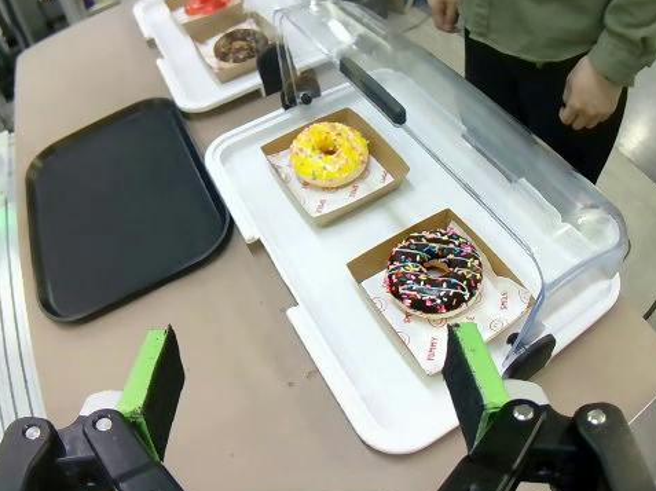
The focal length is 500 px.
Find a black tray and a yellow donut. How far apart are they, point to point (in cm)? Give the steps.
Black tray: pixel (125, 206), depth ≈ 61.0 cm
Yellow donut: pixel (330, 151), depth ≈ 60.4 cm
Offset across the image ≈ 27.9 cm
Depth offset = 61.0 - 60.4 = 0.6 cm
Distance = sqrt(offset across the image^2 + depth offset^2) = sqrt(27.9^2 + 0.6^2) = 27.9 cm
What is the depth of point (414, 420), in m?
0.40
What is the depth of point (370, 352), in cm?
44.8
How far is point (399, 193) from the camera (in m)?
0.58
